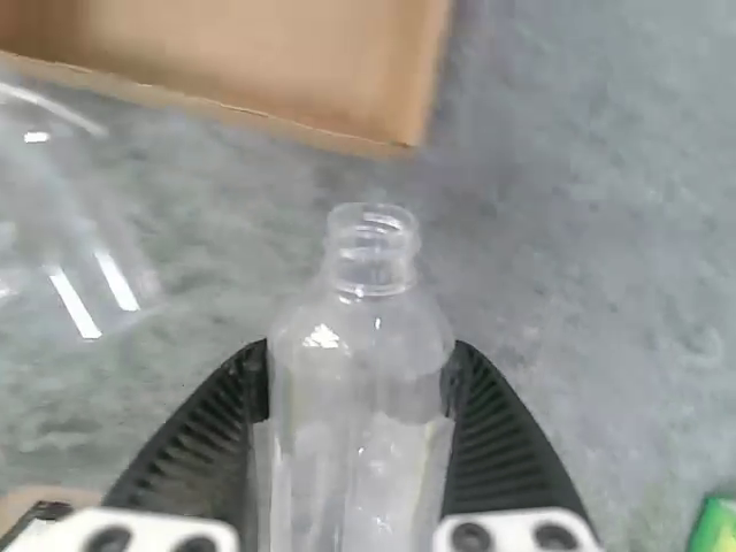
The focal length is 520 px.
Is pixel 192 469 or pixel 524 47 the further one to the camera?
pixel 524 47

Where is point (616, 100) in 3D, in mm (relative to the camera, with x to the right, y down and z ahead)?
(119, -88, 259)

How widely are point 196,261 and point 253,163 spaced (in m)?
0.051

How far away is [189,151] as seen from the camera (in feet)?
0.738

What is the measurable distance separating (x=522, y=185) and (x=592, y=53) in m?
0.072

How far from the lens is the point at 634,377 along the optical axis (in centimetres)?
28.3

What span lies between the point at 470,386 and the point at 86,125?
0.194 m

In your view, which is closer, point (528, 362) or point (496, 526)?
point (496, 526)

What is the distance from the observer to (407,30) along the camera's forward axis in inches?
9.24

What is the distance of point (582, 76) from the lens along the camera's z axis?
25.4cm

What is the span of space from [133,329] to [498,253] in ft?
0.570

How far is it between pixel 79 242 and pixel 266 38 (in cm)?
11.8

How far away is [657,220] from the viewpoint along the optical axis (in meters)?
0.272

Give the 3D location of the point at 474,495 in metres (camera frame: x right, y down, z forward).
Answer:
(0.016, 0.037, 0.088)

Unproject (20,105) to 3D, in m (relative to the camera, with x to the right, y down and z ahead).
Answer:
(-0.146, -0.070, 0.210)

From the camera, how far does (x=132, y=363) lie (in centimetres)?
23.2

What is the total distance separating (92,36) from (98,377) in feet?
0.473

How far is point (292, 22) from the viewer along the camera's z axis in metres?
0.226

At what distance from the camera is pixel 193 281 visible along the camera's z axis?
232 millimetres

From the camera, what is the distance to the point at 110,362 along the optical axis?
0.230 m
